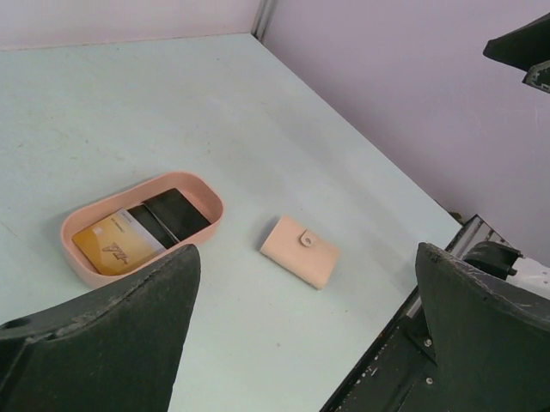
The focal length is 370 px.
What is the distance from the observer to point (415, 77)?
77.2 cm

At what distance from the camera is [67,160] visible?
52.8 centimetres

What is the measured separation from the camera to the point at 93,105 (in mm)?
608

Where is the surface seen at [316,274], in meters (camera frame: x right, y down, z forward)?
(0.060, 0.097, 0.519)

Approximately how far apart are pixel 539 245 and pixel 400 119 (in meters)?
0.40

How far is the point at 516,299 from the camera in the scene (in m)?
0.08

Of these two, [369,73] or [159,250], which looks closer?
[159,250]

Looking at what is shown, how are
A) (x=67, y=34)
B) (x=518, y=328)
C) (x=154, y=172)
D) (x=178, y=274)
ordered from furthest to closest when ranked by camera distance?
(x=67, y=34) > (x=154, y=172) > (x=178, y=274) > (x=518, y=328)

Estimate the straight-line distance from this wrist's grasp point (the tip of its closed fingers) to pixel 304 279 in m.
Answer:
0.39

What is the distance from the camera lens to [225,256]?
515 mm

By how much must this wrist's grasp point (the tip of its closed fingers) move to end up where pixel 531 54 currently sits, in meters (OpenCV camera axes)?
(0.237, -0.167, 0.186)

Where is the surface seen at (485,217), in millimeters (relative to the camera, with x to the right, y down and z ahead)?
(473, 26, 783)

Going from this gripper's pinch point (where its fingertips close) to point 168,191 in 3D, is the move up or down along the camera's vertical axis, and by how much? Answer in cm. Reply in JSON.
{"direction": "up", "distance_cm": 3.8}

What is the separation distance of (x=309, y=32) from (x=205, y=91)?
347 mm

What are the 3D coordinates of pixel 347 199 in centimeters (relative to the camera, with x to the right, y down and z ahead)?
(13.6, -1.2, 67.7)

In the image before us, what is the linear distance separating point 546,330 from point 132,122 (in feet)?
2.09

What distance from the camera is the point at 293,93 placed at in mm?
840

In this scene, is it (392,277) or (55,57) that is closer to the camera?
(392,277)

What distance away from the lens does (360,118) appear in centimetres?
89.9

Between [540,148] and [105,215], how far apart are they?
75.4 centimetres

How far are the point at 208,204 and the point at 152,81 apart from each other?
303 millimetres

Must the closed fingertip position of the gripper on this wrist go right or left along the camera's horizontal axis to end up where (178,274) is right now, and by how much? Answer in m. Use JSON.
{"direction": "left", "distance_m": 0.045}

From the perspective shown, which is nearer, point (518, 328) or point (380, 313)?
point (518, 328)

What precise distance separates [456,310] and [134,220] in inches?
17.57

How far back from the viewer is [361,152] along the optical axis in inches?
31.07

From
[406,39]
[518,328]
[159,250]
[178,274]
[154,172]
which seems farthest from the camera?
[406,39]

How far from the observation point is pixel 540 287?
0.43 m
